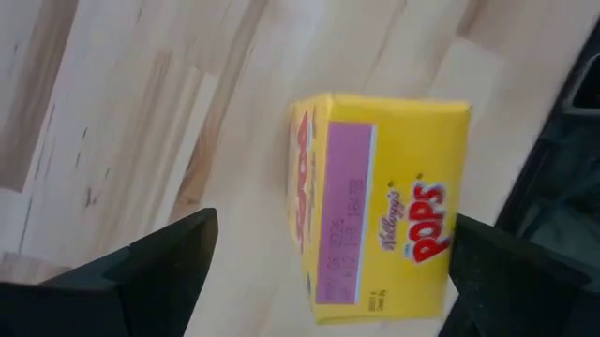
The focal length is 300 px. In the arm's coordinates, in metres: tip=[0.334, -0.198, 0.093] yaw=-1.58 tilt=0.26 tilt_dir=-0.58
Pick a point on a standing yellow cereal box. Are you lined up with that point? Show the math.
Standing yellow cereal box: at (381, 211)
Spot straight below the gripper: (330, 224)
Offset right in the picture ≈ 0.008 m
Offset up in the picture ≈ 0.012 m
Picture right, in the arm's axes = (cos(yaw), sin(yaw)) = (cos(-1.58), sin(-1.58)) = (-0.009, -1.000)
Picture up, in the arm's axes = (-sin(yaw), cos(yaw)) = (1.000, -0.009)
Move = offset right × picture right + offset up × picture up = 0.008 × (-0.009, -1.000) + 0.012 × (1.000, -0.009) = (0.012, -0.008) m
Goal = tip + move = (0.334, -0.198) + (0.012, -0.008) = (0.346, -0.206) m
Length of the move = √(0.012² + (-0.008)²) = 0.014 m
Lined up (within 0.02 m)? 0.014 < 0.02, so yes
